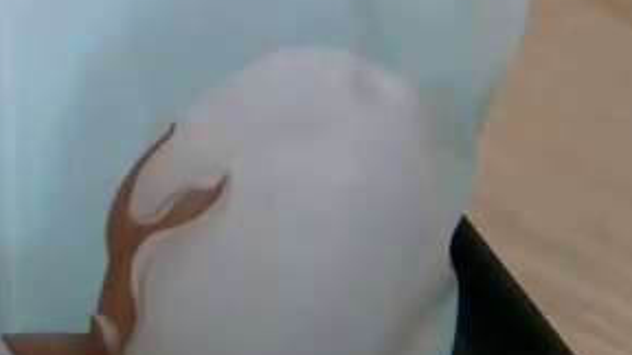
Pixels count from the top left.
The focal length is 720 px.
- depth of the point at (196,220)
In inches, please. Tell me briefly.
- About 2.7 inches.
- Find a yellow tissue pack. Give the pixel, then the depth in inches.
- I can't see the yellow tissue pack here.
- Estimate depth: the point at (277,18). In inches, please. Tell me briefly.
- It's about 2.8 inches away.
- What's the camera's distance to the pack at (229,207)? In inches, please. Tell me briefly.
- Approximately 2.7 inches.
